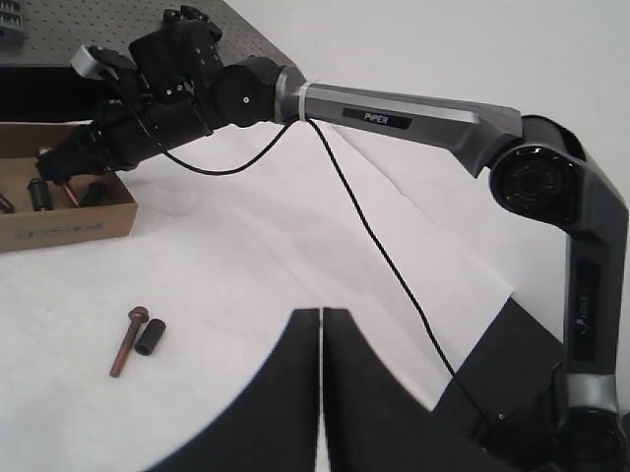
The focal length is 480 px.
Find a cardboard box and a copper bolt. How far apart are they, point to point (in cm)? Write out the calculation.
Cardboard box: at (27, 228), depth ≈ 47.3 cm
Copper bolt: at (139, 315), depth ≈ 48.3 cm
Offset across the image ≈ 13.5 cm
Depth offset = 48.3 − 47.3 = 1.0 cm
Distance = √(offset across the image² + depth offset²) = √(13.5² + 1.0²) = 13.5 cm
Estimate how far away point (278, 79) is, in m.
0.444
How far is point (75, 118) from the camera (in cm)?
69.4
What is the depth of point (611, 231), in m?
0.409
